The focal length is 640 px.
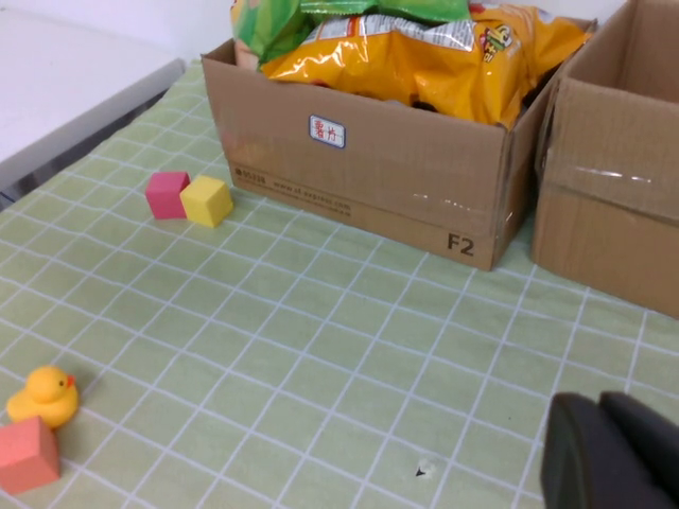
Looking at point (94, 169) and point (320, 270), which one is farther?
point (94, 169)

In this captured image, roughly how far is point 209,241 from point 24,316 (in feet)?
0.576

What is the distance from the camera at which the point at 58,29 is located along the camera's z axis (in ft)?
3.284

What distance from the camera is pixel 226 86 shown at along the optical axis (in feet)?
2.012

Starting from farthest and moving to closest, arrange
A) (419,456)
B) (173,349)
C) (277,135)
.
1. (277,135)
2. (173,349)
3. (419,456)

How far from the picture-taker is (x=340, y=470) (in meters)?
0.457

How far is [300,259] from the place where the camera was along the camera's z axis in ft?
1.988

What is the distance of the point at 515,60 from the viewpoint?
492mm

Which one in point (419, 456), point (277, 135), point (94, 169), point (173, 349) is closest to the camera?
point (419, 456)

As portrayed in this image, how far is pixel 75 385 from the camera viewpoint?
0.520 metres

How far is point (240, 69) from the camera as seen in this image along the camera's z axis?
589mm

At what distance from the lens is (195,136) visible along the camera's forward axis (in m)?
0.753

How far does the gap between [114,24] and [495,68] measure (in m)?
0.730

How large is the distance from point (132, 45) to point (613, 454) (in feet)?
3.237

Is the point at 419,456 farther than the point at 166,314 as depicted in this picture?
No

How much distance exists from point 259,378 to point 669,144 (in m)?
0.341

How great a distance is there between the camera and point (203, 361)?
0.531 m

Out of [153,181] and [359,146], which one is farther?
[153,181]

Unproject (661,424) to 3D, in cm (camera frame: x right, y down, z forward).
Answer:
(5.1, 2.4, 10.1)

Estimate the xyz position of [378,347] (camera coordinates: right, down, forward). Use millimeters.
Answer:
(33, 65, 530)

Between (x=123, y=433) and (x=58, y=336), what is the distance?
0.123 meters

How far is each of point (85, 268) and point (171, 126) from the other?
0.235m

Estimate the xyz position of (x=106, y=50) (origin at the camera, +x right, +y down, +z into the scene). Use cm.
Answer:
(-33.5, -31.7, 94.2)
